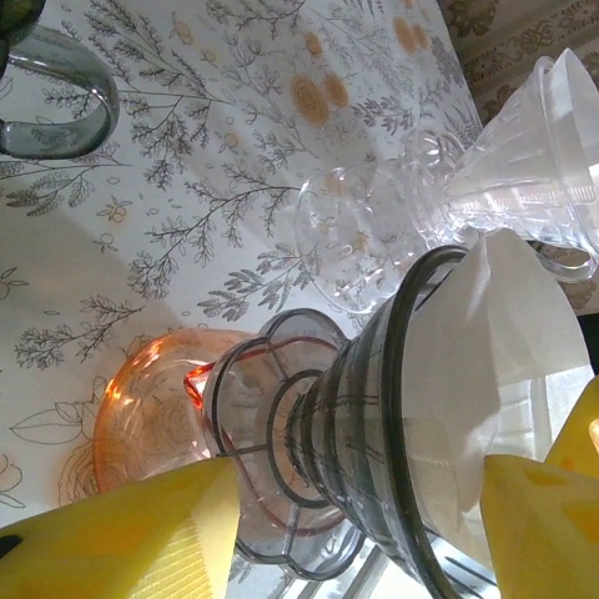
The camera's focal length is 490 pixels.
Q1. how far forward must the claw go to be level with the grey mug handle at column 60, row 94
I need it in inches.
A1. About 6.9 in, forward only.

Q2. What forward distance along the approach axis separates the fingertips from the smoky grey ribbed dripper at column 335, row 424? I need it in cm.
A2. 3.3 cm along the approach axis.

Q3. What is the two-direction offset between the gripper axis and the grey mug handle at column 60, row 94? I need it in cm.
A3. It's 13.9 cm left and 6.0 cm up in the gripper's frame.

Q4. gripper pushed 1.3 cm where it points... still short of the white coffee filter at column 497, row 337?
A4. yes

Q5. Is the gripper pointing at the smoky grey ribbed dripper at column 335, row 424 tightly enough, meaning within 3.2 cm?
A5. yes

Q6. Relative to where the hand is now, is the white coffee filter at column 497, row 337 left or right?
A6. From what I can see, right.

